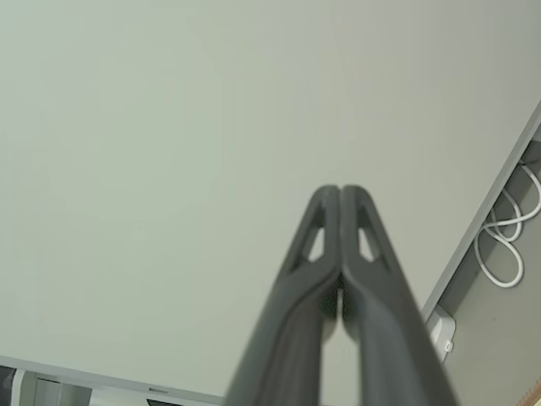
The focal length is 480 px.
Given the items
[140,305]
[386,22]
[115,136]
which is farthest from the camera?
[140,305]

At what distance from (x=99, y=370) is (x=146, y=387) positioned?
0.088 m

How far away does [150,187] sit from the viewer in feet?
2.418

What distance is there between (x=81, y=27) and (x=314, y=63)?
0.300 m

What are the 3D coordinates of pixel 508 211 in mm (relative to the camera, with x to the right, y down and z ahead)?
(421, 16, 788)

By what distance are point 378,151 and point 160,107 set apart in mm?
318

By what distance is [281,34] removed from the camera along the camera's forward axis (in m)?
0.622

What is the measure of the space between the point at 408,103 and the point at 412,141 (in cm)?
6.1

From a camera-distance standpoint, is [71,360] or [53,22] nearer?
[53,22]

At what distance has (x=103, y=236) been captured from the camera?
781 mm

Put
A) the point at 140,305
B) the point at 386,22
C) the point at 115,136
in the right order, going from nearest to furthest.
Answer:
the point at 386,22
the point at 115,136
the point at 140,305

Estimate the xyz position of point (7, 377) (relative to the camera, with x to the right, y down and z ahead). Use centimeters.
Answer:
(-49.3, 32.9, 98.3)

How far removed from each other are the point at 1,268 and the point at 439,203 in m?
0.702

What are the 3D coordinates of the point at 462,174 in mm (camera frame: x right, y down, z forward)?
(304, -45, 716)

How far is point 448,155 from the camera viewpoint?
0.700 m

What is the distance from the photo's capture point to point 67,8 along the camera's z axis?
0.616m

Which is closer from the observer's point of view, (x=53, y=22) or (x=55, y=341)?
(x=53, y=22)

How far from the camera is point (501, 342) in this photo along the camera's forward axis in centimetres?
72.6

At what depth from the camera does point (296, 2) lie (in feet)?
1.972

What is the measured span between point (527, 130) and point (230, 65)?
0.458 m

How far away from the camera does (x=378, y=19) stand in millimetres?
606

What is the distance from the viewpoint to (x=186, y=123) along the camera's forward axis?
0.686m

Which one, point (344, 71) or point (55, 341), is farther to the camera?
point (55, 341)
